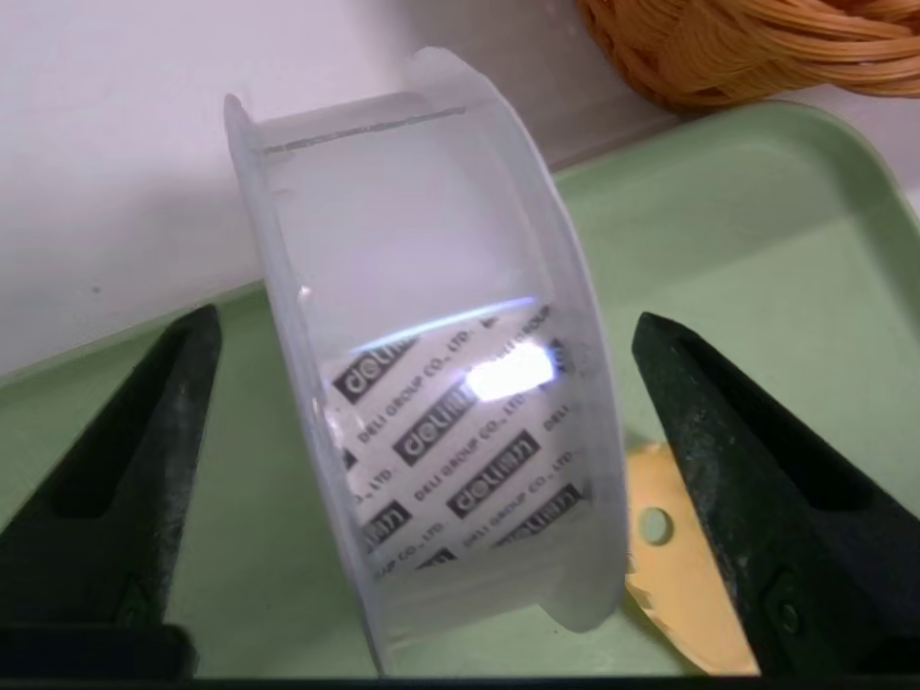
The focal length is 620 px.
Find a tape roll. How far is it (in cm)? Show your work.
Position in the image: (432, 298)
Edge pixels: (295, 392), (598, 314)
Size in the image = √((598 − 295)² + (392 − 314)²) = 313 px
Physical size ≈ 4.0 cm
Distance from the camera = focal length × physical size ÷ size in the image = 620 × 4.0 ÷ 313 = 7.9 cm
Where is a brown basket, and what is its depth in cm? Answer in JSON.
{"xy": [709, 54], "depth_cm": 15.2}
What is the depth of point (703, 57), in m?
0.15
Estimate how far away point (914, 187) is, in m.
0.20
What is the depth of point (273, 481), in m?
0.17
